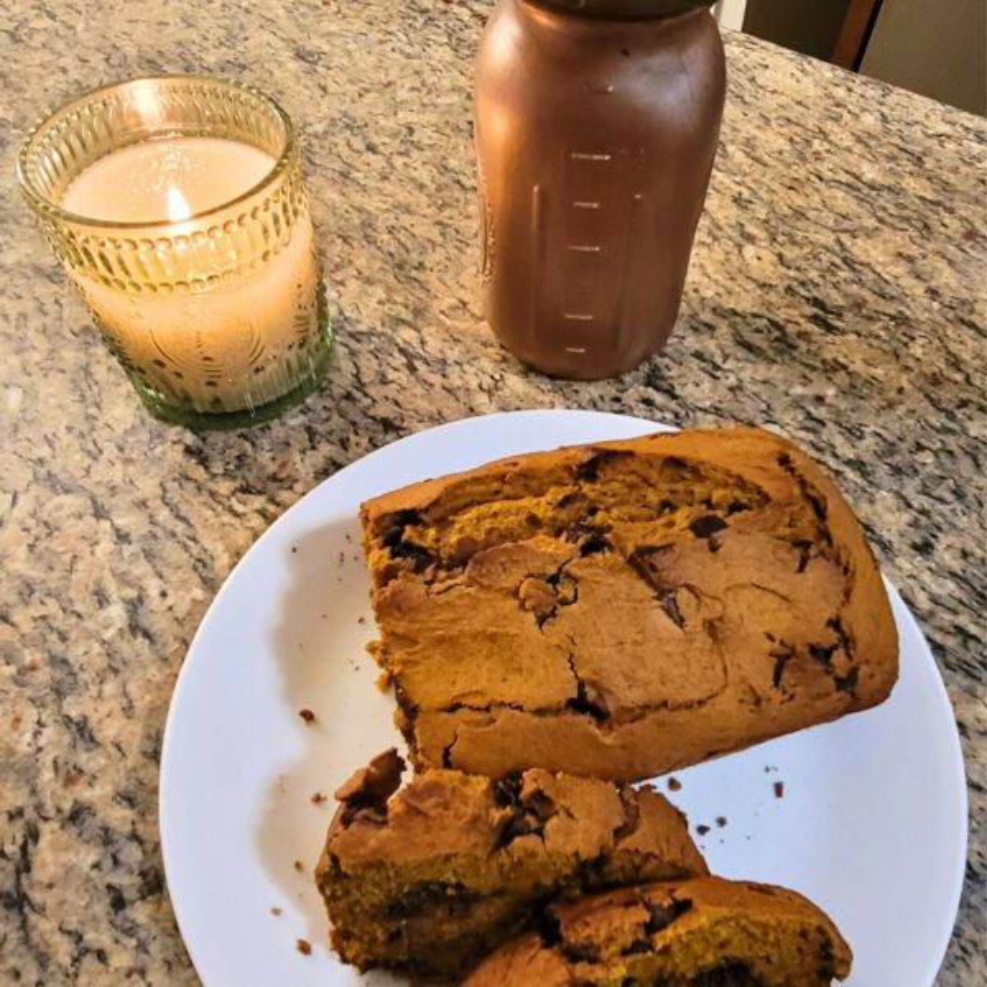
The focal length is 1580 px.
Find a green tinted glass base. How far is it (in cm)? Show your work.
Pixel: (244, 413)
Endpoints: (160, 420), (328, 370)
Size in pixels = √((328 − 160)² + (420 − 370)²) = 175 px
Physical size ≈ 6.2 cm
Distance from the camera = focal length × physical size / size in pixels = 1580 × 6.2 / 175 = 56.0 cm
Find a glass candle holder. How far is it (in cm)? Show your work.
Pixel: (186, 240)
Endpoints: (107, 86), (275, 412)
Size in pixels = √((275 − 107)² + (412 − 86)²) = 367 px
Physical size ≈ 12.2 cm
Distance from the camera = focal length × physical size / size in pixels = 1580 × 12.2 / 367 = 52.5 cm
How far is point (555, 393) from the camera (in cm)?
57.1
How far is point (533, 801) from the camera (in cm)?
41.2
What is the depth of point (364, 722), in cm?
46.8
